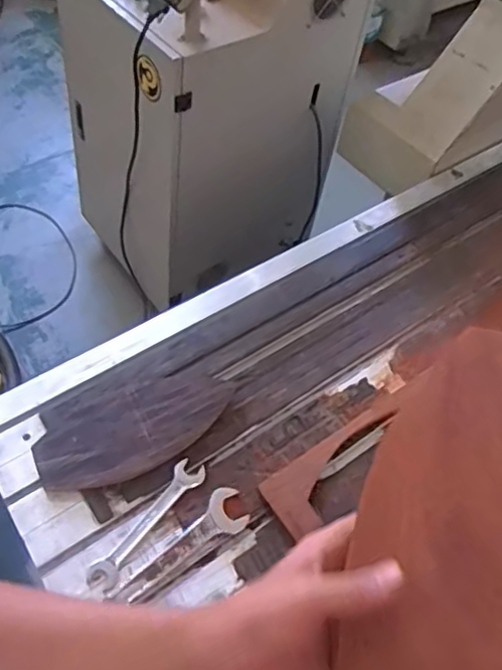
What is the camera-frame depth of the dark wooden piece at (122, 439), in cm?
85.1
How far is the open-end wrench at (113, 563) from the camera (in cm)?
77.3
